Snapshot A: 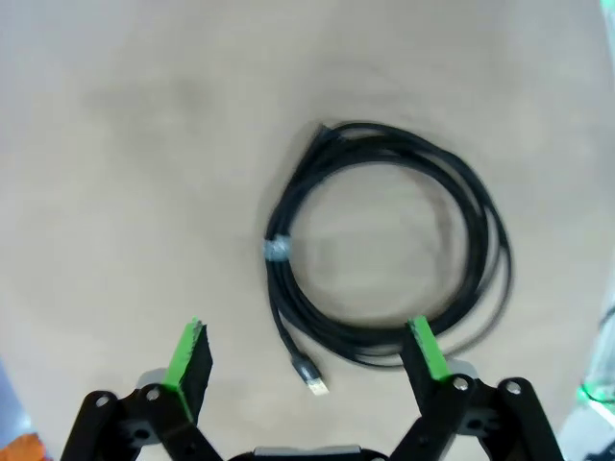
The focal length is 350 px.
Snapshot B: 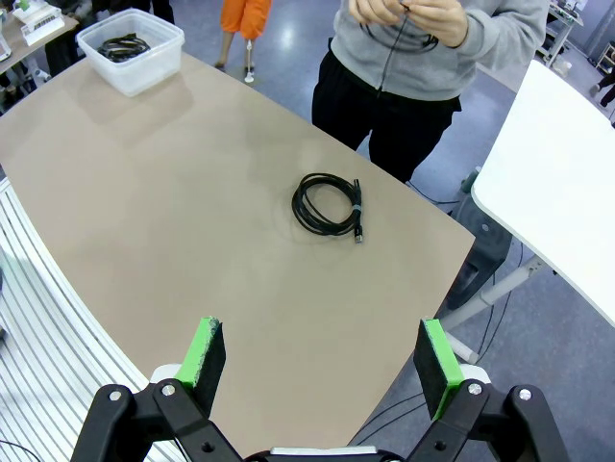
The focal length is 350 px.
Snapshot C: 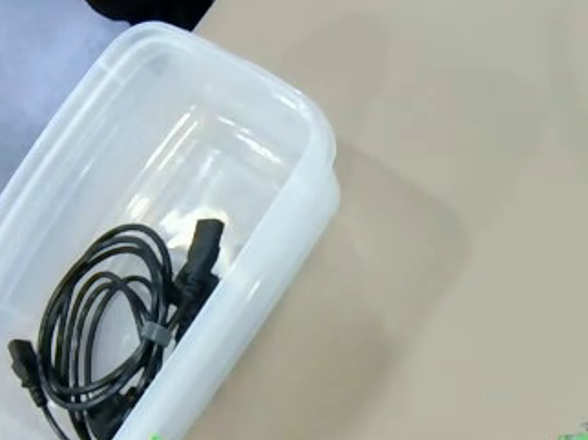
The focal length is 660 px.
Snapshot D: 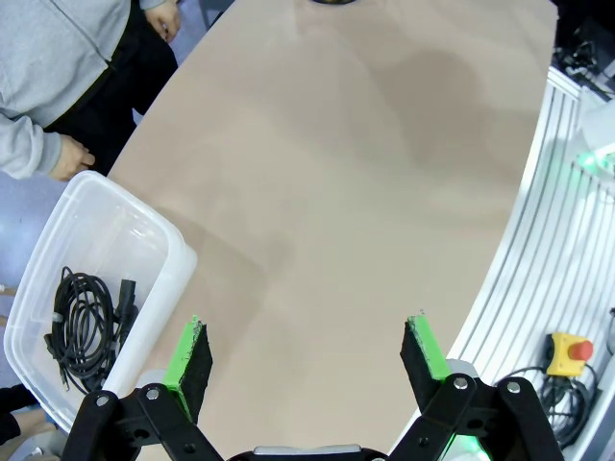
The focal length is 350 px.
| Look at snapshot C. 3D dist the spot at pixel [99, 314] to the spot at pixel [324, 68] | 28 cm |
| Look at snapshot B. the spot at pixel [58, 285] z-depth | 51 cm |
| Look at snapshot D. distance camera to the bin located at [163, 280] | 37 cm |
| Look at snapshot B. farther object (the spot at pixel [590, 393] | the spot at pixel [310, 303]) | the spot at pixel [590, 393] |
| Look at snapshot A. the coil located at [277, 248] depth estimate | 19 cm |
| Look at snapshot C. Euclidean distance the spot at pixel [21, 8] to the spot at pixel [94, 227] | 194 cm |
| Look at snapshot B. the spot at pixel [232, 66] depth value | 226 cm |
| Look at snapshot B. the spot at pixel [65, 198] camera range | 59 cm |
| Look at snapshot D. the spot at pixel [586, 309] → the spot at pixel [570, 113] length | 45 cm |
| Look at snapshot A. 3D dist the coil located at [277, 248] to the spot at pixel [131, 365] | 16 cm |
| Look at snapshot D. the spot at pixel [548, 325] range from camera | 55 cm |
